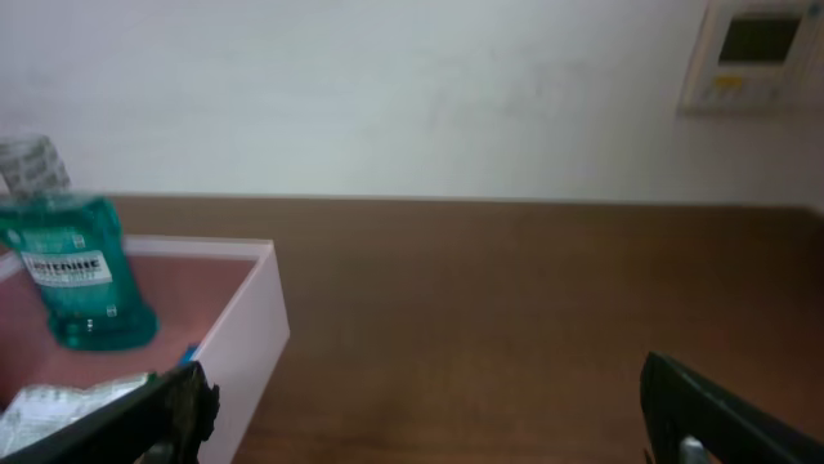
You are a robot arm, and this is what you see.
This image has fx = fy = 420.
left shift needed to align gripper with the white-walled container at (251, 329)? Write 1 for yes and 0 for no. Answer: 1
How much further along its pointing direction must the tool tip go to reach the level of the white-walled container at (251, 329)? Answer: 15.9 cm
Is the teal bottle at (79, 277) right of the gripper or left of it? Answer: left
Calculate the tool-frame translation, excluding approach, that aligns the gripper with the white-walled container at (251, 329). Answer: left by 10.8 cm; down by 10.8 cm
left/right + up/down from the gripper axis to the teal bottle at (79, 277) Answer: left by 24.4 cm; down by 8.7 cm
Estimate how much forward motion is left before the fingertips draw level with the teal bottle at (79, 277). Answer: 19.0 cm
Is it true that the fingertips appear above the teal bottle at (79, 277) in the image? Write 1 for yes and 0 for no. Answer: 0
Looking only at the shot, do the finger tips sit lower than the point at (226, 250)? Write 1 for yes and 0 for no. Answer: 1
